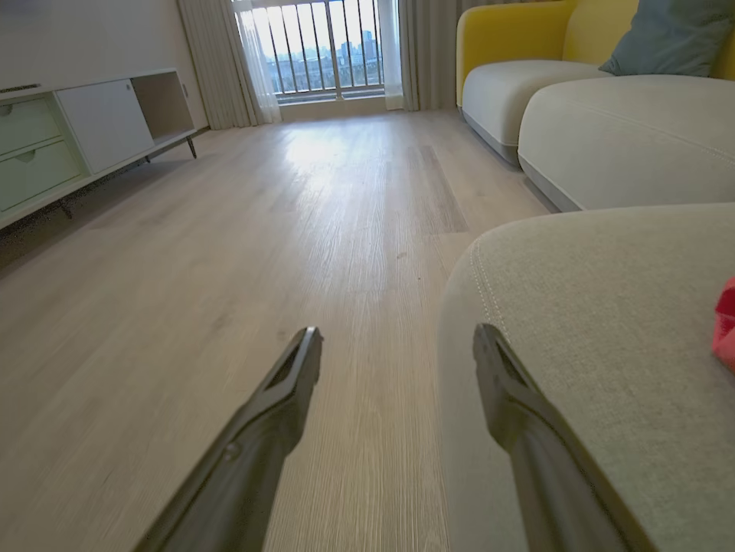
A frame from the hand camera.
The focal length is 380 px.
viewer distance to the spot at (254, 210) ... 151 centimetres.
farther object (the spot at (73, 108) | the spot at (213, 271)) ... The spot at (73, 108).
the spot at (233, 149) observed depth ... 252 centimetres.
